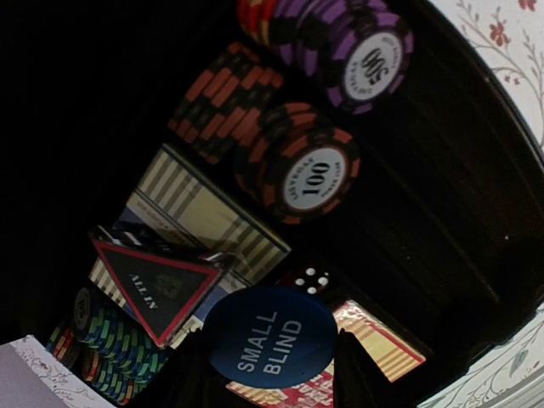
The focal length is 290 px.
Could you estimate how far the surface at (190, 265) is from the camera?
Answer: 10.7 centimetres
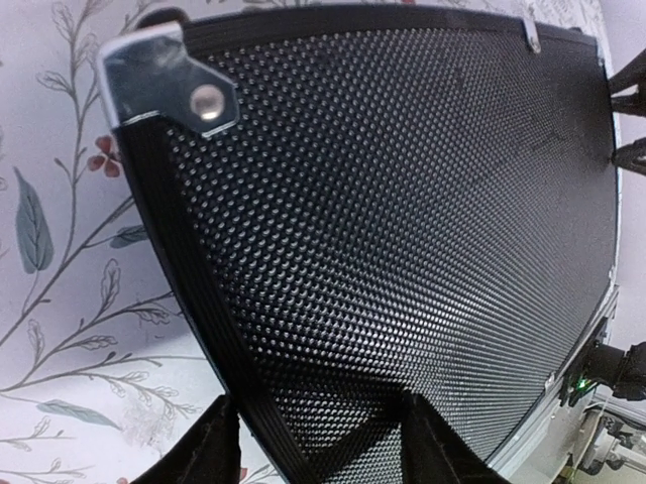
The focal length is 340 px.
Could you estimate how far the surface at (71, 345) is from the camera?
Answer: 9.6 centimetres
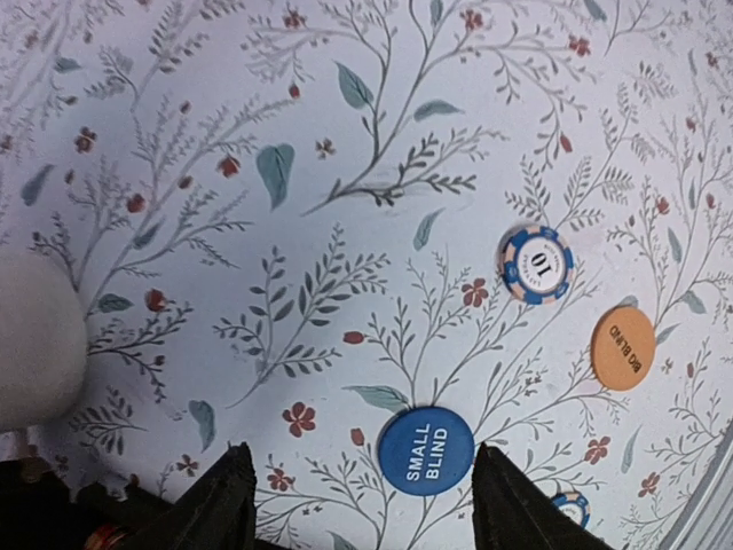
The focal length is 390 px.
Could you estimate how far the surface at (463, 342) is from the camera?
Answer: 18.3 centimetres
